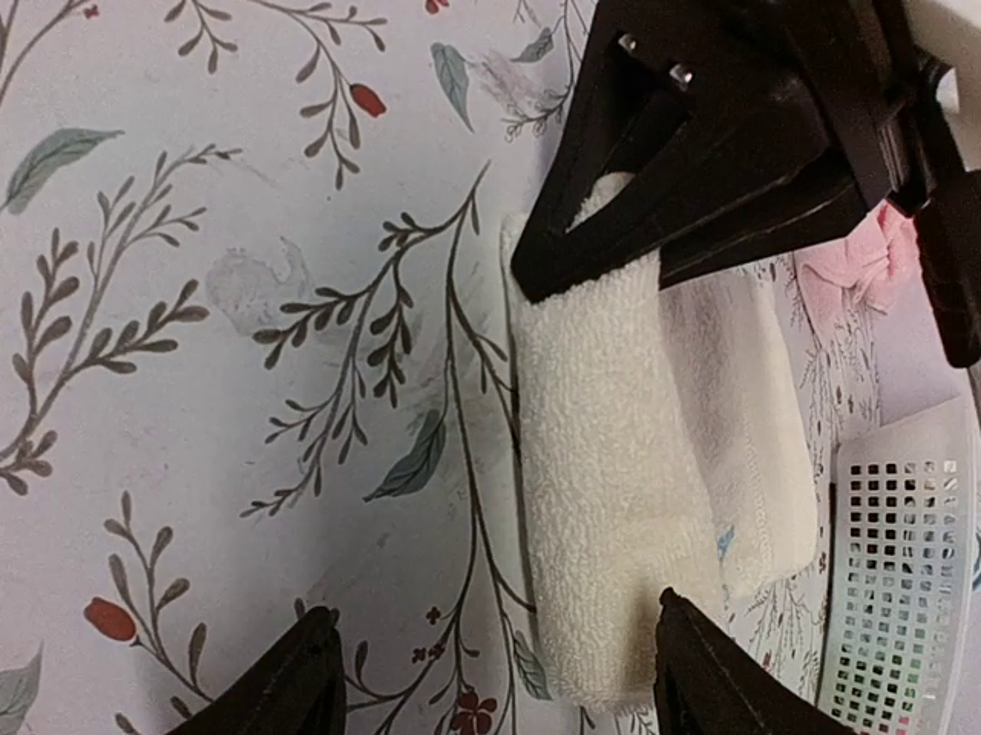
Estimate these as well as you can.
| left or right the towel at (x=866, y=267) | Right |
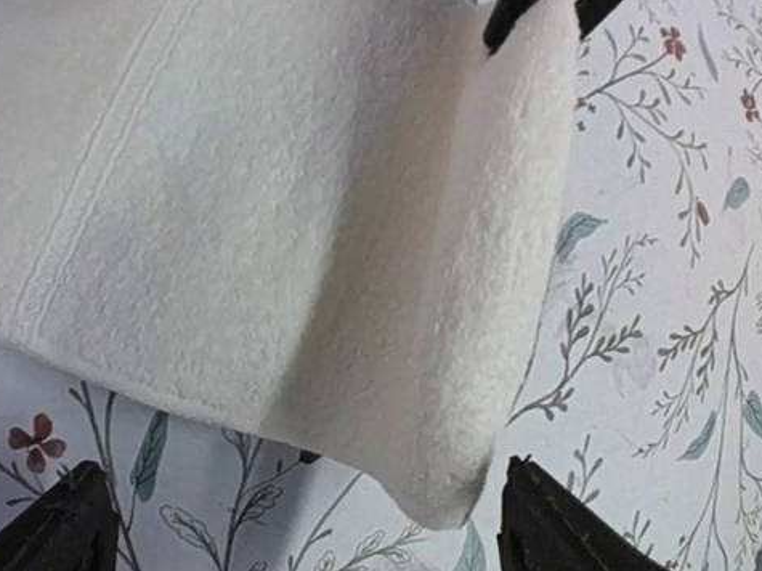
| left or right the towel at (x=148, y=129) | Left |
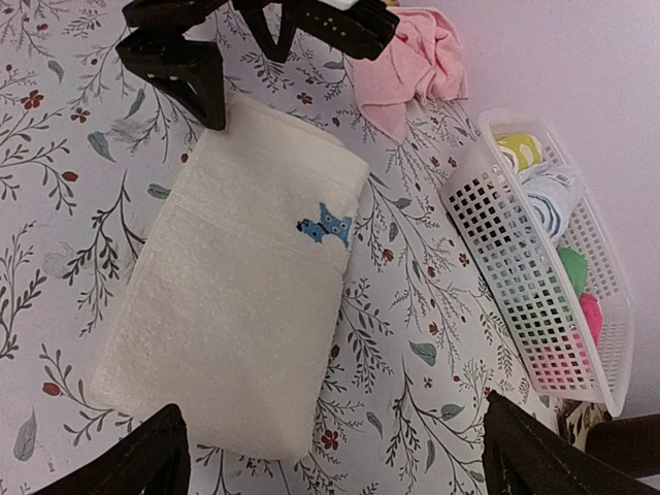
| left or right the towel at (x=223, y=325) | Left |
